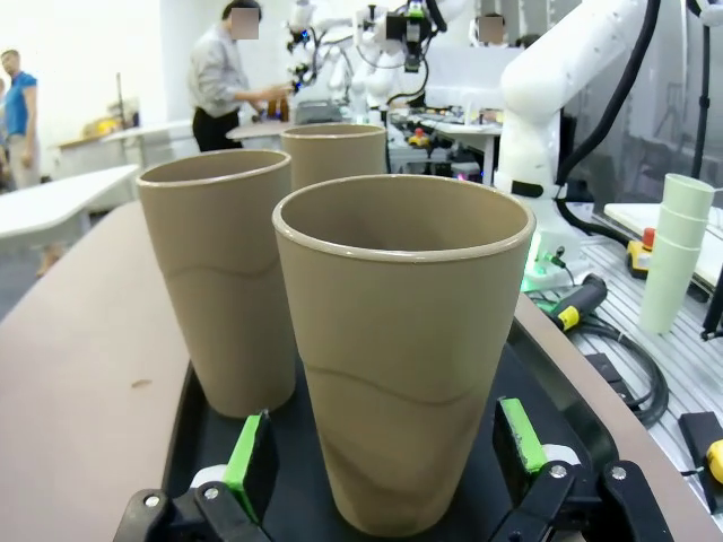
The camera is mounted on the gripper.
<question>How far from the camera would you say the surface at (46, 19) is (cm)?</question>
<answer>~271.2 cm</answer>
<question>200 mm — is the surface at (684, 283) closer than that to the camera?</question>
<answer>no</answer>
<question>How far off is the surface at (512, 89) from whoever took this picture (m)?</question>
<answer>~0.575 m</answer>
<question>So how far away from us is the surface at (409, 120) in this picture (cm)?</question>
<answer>~235.4 cm</answer>
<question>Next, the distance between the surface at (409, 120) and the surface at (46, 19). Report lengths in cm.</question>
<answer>~393.8 cm</answer>
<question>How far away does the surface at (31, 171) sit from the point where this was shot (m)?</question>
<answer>~2.219 m</answer>
